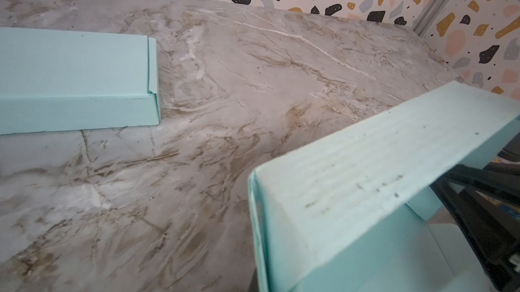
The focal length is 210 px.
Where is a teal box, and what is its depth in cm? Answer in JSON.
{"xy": [59, 79], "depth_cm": 20.3}
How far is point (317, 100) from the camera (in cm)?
34.6
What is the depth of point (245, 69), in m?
0.347
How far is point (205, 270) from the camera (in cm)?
18.4
